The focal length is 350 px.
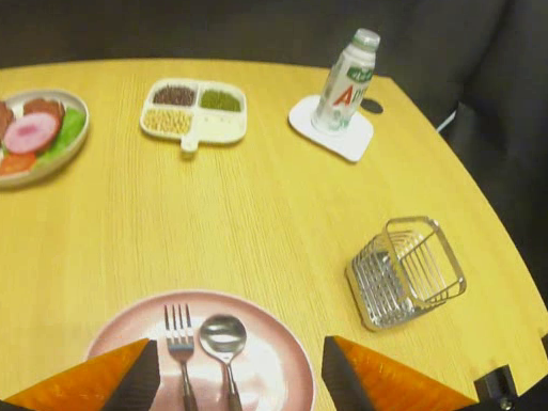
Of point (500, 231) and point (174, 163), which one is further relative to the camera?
point (500, 231)

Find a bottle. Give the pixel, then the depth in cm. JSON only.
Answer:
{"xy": [346, 81], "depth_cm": 49.1}

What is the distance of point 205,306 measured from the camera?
0.30 metres

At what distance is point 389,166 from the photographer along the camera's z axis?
55.6 cm

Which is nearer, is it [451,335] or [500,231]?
[451,335]

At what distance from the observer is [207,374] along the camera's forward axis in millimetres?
266

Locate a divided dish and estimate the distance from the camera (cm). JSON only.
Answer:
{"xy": [197, 110], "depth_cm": 51.2}

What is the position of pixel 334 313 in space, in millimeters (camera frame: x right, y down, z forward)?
(65, 128, 345)

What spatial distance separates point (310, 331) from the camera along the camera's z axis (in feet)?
1.06

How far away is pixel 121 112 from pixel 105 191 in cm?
19.5

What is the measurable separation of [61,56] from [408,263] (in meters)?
0.74

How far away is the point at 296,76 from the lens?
2.403 ft

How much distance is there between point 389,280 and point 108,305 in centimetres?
27.9

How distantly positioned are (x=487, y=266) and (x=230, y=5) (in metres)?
0.68

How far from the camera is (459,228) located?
1.610ft

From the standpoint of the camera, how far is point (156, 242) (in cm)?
35.0

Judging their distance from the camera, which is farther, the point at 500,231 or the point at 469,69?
the point at 469,69

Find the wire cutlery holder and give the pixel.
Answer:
[406,271]

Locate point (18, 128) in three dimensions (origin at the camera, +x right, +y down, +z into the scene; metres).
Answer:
(-0.337, -0.119, 0.366)

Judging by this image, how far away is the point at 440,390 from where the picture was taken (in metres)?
0.09

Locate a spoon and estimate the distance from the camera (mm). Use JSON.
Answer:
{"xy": [230, 384], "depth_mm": 262}

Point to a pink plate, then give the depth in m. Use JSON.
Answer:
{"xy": [275, 384], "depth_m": 0.271}

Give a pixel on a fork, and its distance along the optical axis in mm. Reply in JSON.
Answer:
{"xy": [185, 384], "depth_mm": 248}
